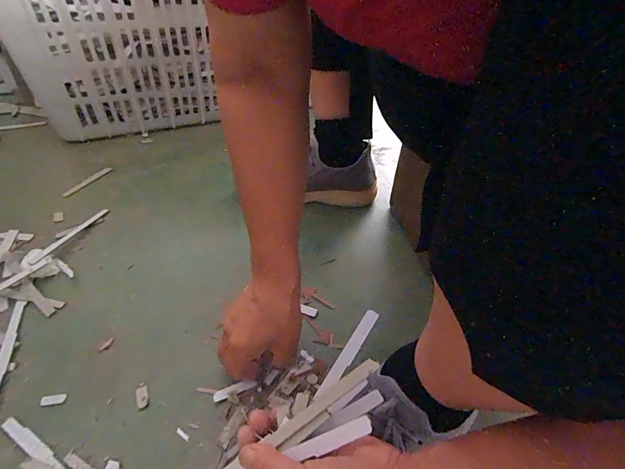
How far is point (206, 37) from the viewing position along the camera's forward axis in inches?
26.94

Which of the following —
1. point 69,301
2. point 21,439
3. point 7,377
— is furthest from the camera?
point 69,301

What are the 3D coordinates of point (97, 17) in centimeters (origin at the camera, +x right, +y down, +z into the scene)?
(-36.9, -37.2, 60.1)

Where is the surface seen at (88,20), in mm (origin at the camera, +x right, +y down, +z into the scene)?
(-383, -365, 598)

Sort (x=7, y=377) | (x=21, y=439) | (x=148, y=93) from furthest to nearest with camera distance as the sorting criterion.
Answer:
1. (x=148, y=93)
2. (x=7, y=377)
3. (x=21, y=439)

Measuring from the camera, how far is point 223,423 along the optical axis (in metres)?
0.345

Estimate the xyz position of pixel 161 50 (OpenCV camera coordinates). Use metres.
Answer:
(-0.290, -0.352, 0.670)

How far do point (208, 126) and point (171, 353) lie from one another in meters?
0.570

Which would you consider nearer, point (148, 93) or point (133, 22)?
point (133, 22)

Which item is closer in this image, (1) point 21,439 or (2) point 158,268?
(1) point 21,439

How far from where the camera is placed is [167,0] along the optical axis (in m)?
0.623

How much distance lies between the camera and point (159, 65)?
0.687 meters

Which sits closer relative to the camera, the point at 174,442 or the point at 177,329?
the point at 174,442

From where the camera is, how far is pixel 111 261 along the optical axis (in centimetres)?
50.1

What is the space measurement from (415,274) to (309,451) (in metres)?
0.305

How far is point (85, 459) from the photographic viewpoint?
1.043 feet

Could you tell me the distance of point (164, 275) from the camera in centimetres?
48.4

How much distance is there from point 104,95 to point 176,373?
0.585 m

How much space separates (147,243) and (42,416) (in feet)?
0.823

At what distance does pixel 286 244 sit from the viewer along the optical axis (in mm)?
338

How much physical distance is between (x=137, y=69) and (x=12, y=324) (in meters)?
0.502

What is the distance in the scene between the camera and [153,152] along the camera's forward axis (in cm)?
73.7

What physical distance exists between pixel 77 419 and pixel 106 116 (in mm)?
598
